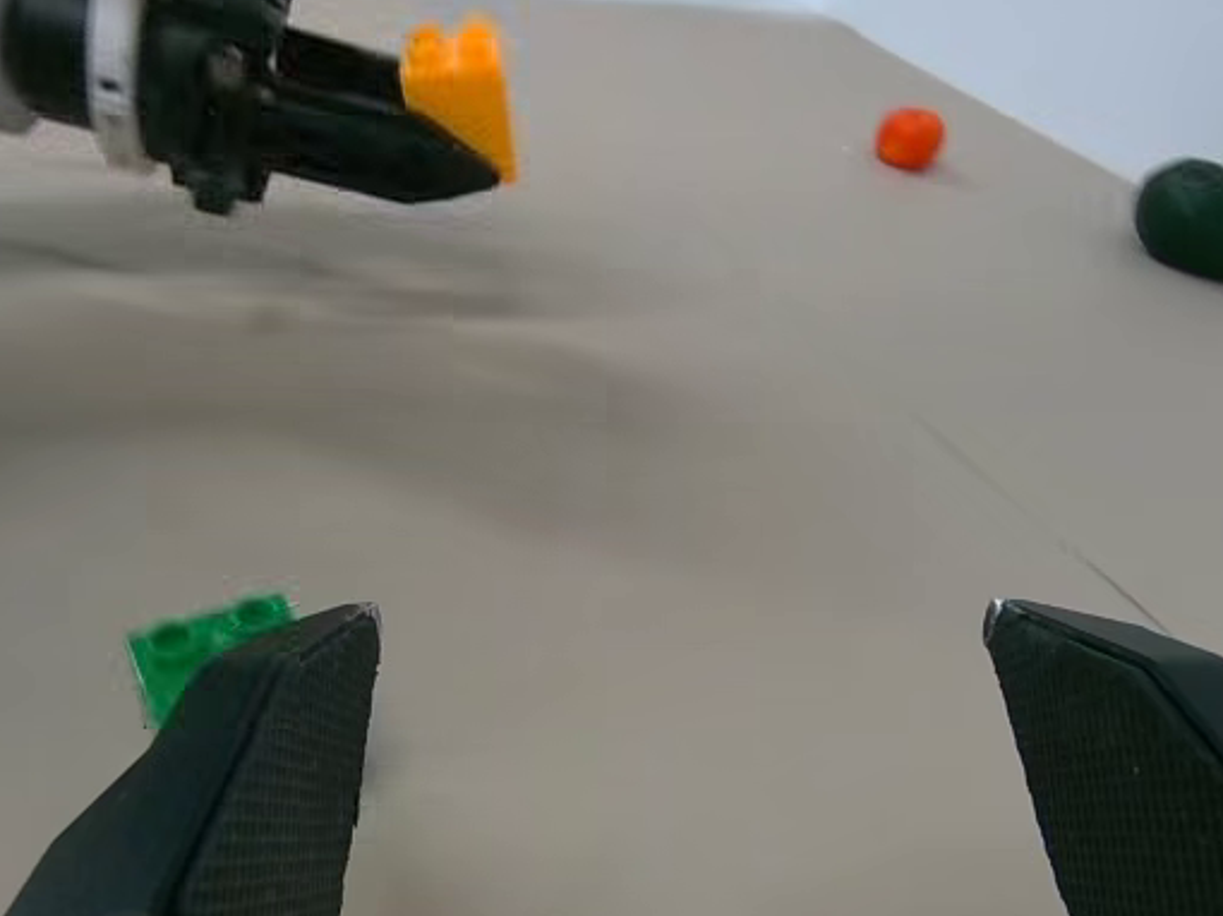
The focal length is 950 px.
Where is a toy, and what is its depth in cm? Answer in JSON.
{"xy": [912, 130], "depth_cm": 58.3}
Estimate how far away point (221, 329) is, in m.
0.317
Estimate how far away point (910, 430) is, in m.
0.348
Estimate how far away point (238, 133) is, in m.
0.279
